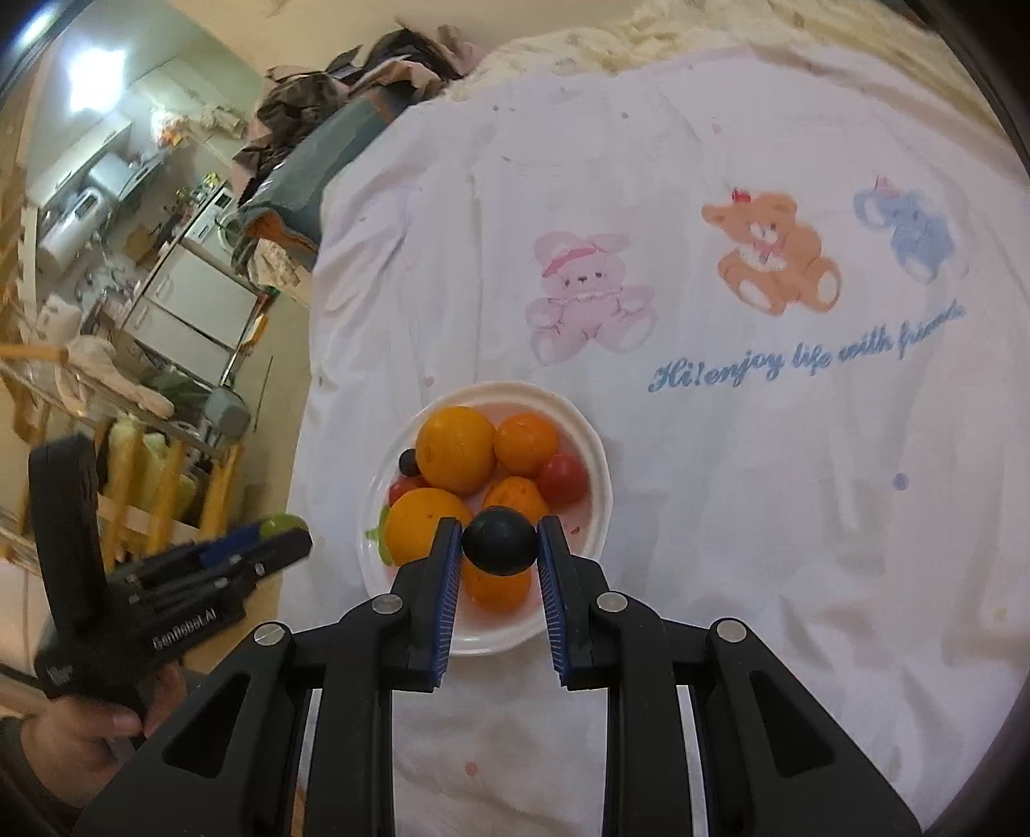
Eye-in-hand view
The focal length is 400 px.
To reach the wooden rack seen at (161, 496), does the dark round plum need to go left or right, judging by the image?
left
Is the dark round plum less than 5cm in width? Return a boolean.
true
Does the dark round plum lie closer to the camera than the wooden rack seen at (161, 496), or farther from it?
closer
